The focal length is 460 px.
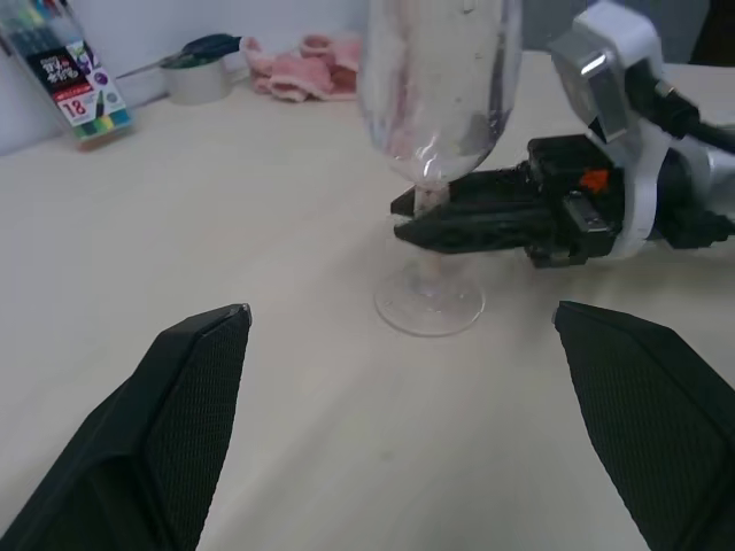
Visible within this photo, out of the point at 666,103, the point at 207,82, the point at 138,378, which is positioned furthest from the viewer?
the point at 207,82

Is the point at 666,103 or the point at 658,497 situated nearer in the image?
the point at 658,497

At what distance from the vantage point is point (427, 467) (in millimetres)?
197

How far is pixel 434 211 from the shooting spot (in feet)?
0.700

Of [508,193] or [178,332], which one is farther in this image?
[508,193]

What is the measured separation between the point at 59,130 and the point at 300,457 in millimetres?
550

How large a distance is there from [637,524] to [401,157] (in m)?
0.148

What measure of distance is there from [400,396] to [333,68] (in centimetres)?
46.5

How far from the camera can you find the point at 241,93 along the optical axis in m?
0.619

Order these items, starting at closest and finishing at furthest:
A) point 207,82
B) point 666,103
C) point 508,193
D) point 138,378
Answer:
point 138,378 → point 666,103 → point 508,193 → point 207,82

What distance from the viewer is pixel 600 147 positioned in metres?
0.217

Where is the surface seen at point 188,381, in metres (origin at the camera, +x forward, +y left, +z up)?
(0.070, 0.028, -0.016)

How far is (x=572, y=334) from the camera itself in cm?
9.8

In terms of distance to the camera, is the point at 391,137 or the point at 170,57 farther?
the point at 170,57

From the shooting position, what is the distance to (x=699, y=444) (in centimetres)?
6.1

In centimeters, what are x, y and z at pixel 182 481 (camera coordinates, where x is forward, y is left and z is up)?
(6.7, 2.8, -3.1)

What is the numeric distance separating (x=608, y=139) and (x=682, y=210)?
61mm

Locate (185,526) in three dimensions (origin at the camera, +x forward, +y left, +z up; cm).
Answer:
(6.8, 2.8, -3.8)

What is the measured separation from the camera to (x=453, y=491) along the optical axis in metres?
0.188

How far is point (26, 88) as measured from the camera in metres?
0.510

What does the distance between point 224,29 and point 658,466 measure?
0.770 m

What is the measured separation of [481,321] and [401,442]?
0.292 ft

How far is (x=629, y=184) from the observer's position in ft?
0.653
